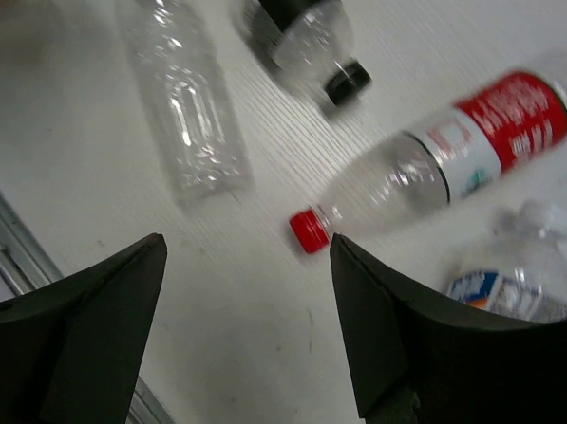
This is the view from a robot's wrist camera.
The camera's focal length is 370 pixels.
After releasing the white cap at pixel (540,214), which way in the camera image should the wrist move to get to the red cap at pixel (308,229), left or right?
left
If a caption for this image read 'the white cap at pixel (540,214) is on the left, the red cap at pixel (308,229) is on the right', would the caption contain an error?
yes
